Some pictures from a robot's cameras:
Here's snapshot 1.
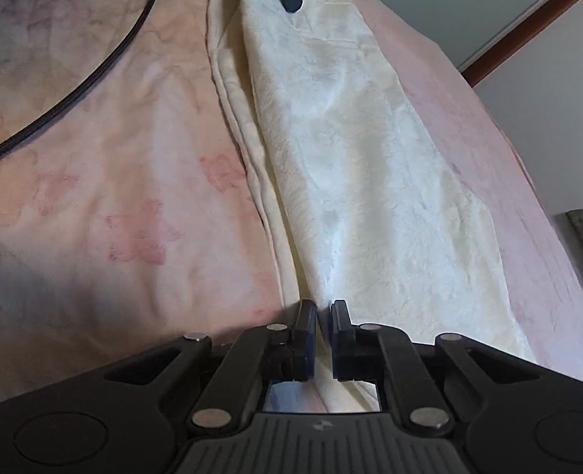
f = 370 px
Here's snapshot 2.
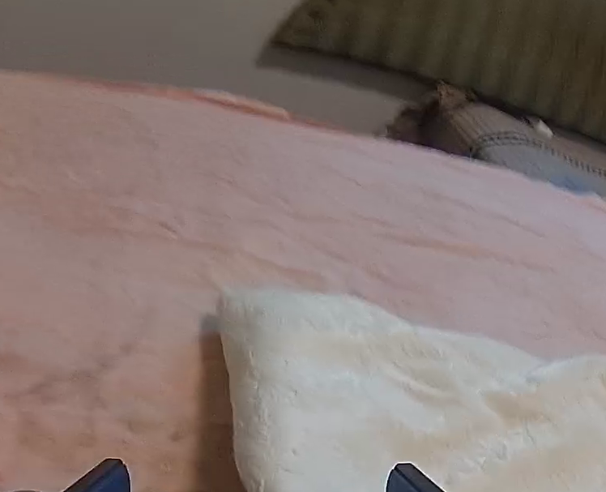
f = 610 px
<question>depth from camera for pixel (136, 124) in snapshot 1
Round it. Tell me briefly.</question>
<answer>I'd estimate 6 in.</answer>
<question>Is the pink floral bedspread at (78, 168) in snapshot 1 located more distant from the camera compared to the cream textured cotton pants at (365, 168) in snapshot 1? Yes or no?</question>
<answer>No</answer>
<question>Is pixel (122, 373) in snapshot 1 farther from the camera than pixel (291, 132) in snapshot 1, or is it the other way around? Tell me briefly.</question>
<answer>pixel (291, 132) in snapshot 1</answer>
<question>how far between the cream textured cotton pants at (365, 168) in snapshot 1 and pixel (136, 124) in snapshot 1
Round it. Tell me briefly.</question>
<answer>Just about 5 in.</answer>
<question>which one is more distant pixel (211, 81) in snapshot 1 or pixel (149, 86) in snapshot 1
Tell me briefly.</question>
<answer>Pixel (211, 81) in snapshot 1.</answer>
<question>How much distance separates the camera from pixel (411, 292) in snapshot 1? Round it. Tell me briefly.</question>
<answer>It's roughly 7 in from the lens.</answer>
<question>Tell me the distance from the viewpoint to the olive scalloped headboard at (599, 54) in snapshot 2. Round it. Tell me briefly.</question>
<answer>Maybe 52 in.</answer>
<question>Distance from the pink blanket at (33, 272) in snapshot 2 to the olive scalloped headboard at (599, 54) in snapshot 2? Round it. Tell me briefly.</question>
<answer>I'd say 56 in.</answer>
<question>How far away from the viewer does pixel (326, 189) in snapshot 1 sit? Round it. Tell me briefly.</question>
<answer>Roughly 7 in.</answer>
